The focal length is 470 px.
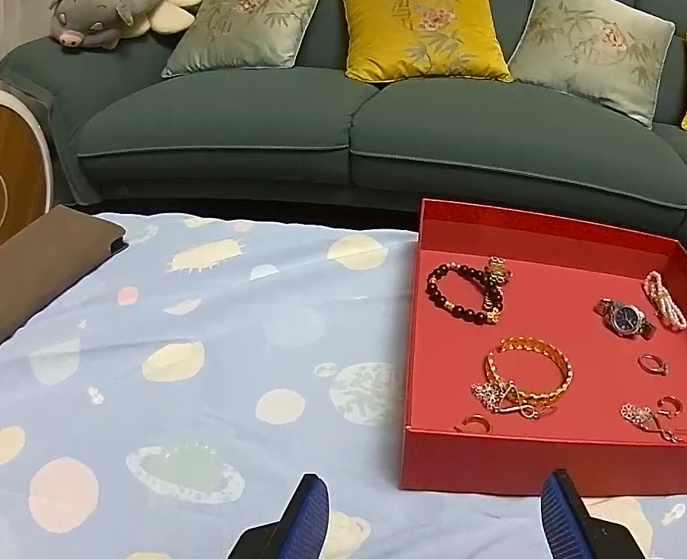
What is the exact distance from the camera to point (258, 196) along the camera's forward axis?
3.416ft

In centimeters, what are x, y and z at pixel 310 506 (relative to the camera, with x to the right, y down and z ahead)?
(-0.9, 5.2, 10.1)

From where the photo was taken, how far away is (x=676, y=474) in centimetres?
18.4

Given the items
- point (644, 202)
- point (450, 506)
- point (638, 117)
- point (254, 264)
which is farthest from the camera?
point (638, 117)

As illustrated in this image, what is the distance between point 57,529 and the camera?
19.5 cm

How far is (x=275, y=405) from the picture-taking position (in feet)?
0.88

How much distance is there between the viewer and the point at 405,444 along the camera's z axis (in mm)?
194

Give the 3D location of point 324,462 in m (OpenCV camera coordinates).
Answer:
(-0.012, 0.094, 0.234)

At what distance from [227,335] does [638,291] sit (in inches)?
13.54

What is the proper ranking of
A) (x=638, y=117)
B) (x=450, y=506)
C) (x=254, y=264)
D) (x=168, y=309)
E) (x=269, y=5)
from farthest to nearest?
1. (x=269, y=5)
2. (x=638, y=117)
3. (x=254, y=264)
4. (x=168, y=309)
5. (x=450, y=506)

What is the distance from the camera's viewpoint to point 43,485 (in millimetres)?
218

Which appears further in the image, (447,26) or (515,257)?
(447,26)

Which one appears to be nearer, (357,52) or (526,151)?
(526,151)

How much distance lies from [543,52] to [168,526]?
51.26 inches

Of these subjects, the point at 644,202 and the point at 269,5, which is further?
the point at 269,5

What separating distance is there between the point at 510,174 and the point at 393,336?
0.64m

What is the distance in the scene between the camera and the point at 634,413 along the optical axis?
0.24 meters

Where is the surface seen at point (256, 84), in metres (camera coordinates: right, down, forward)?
(-0.218, -0.457, 1.032)

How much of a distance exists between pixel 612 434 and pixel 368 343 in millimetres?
167

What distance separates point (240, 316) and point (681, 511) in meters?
0.31

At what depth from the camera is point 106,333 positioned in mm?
325

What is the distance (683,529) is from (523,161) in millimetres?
758

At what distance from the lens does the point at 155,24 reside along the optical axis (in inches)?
47.55
